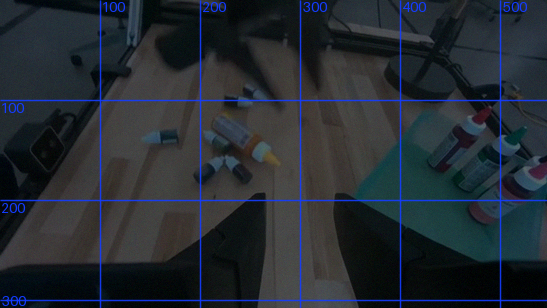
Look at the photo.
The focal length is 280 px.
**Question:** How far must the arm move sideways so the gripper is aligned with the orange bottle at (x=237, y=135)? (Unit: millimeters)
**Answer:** Left: 64 mm.

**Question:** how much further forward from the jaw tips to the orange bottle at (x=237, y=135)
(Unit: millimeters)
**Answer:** 282 mm.

